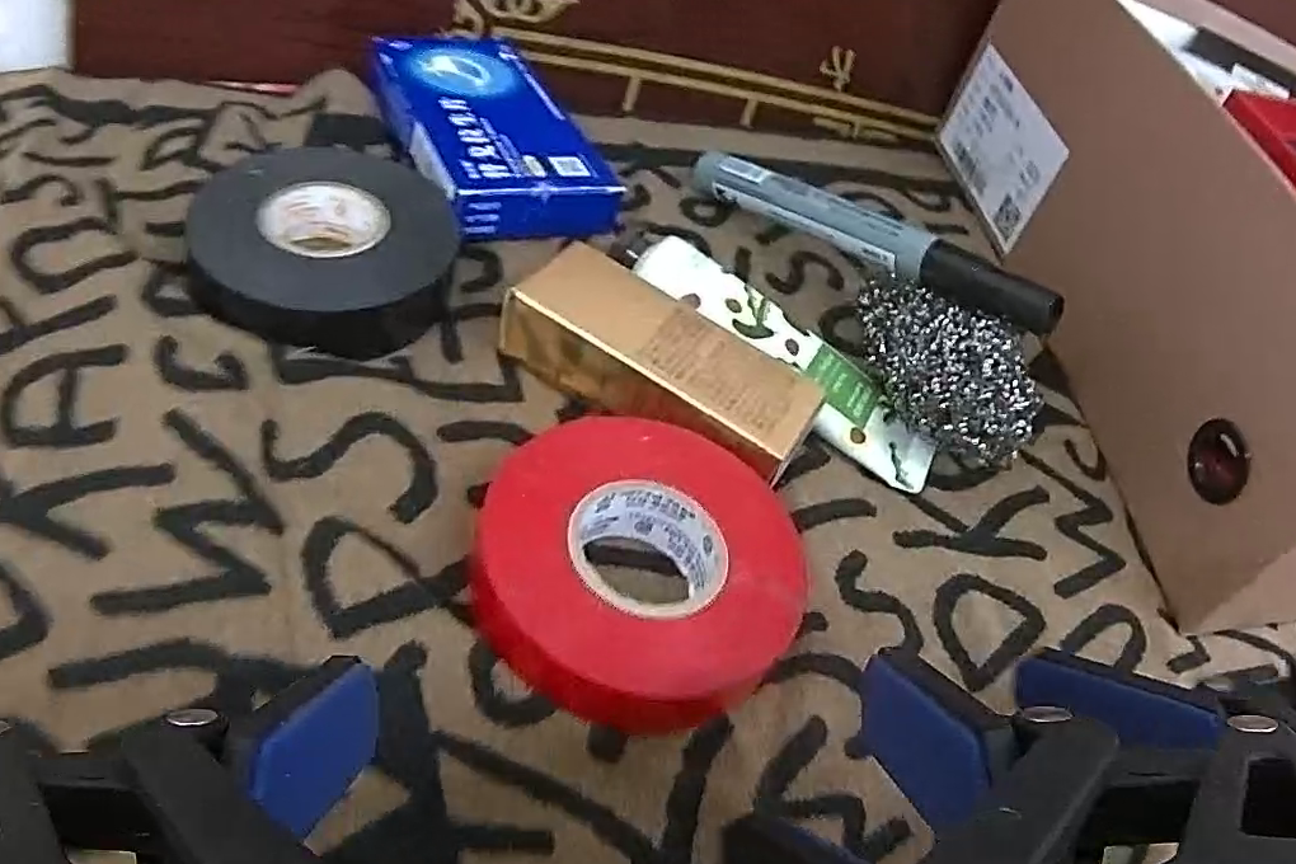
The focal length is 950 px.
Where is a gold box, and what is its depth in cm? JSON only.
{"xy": [665, 355], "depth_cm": 23.8}
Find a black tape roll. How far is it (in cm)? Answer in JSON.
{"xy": [324, 249], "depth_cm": 24.1}
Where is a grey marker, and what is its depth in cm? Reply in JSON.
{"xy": [868, 234], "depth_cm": 28.3}
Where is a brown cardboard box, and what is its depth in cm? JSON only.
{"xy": [1262, 367], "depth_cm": 23.5}
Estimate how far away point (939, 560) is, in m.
0.250
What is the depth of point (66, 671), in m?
0.166
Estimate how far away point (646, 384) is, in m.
0.234
